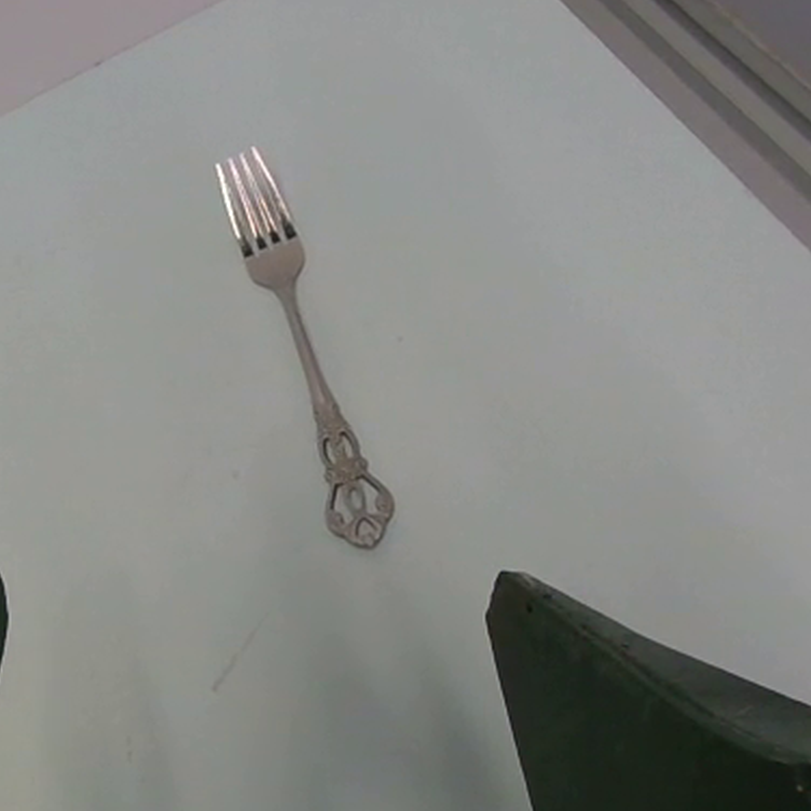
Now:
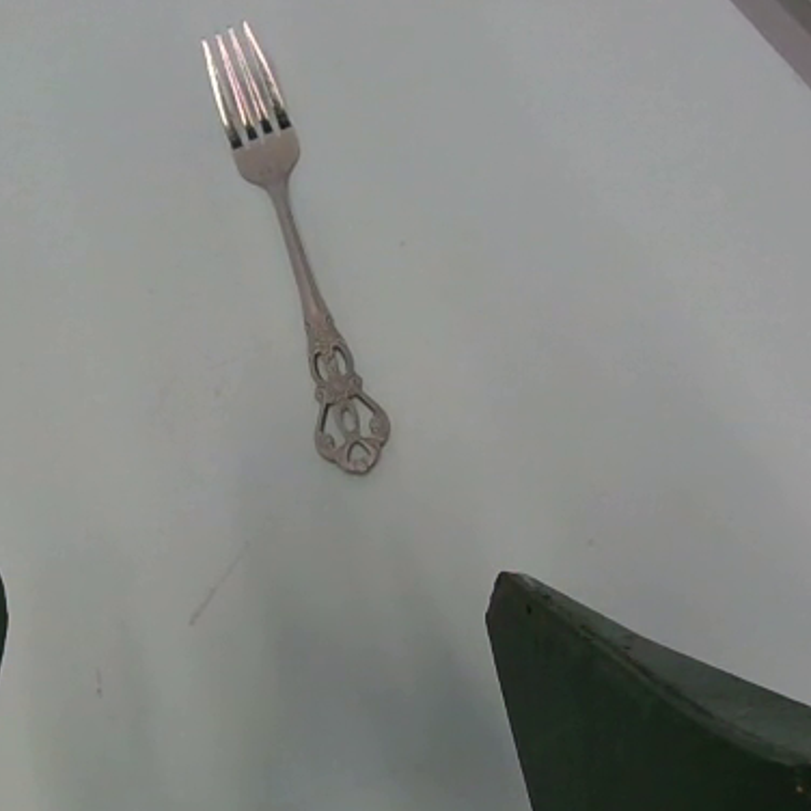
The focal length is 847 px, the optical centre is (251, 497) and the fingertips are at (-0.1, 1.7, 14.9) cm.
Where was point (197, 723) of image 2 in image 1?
[222, 783]
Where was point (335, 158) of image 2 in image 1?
[341, 266]
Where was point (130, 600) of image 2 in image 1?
[155, 668]
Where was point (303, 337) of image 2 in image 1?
[312, 424]
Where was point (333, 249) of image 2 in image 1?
[337, 344]
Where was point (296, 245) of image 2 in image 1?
[304, 341]
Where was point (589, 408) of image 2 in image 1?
[578, 486]
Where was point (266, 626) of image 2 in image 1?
[284, 689]
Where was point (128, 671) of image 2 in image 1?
[154, 735]
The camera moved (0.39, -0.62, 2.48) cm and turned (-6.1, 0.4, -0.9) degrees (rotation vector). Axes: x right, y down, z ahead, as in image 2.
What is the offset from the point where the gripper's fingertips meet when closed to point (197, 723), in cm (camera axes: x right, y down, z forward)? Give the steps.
Match in image 1: (222, 783)
Lens distortion: small
Without the rotation = (222, 783) rotated by (6.1, -0.4, 0.9) degrees = (213, 685)
Shift in y = 685 - 723 = -38 px
Pixels from centre = 685 - 497 = 188 px
Depth = (focal length · move down - pixels from centre · move ahead) / shift = (847 · (-0.62) - 188 · 2.48) / (-38) = (-525.14 - 466.24) / (-38) = -991.38 / (-38) = 26.1 cm
Right of the camera = (x - centre x) · depth / focal length = (197 - 251) · 26.1 / 847 = -1.7 cm
Down from the camera = (y - centre y) · depth / focal length = (723 - 497) · 26.1 / 847 = 7.0 cm
Offset = (right, down, depth) - fingertips = (-1.7, 7.0, 26.1) - (-0.1, 1.7, 14.9) = (-1.6, 5.3, 11.2) cm
Would the fingertips close on that exact spot? no
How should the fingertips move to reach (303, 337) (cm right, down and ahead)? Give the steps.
Match in image 1: (312, 424)
Lens distortion: small
Without the rotation = (312, 424) rotated by (6.1, -0.4, 0.9) degrees = (309, 333)
Shift in x = 309 - 303 = 6 px, too small to triangulate
Depth ≈ 30.5 cm
Right of the camera = (x - centre x) · depth / focal length = (303 - 251) · 30.5 / 847 = 1.9 cm
Down from the camera = (y - centre y) · depth / focal length = (337 - 497) · 30.5 / 847 = -5.8 cm
Offset = (right, down, depth) - fingertips = (1.9, -5.8, 30.5) - (-0.1, 1.7, 14.9) = (2.0, -7.5, 15.6) cm
Would the fingertips close on that exact spot? no
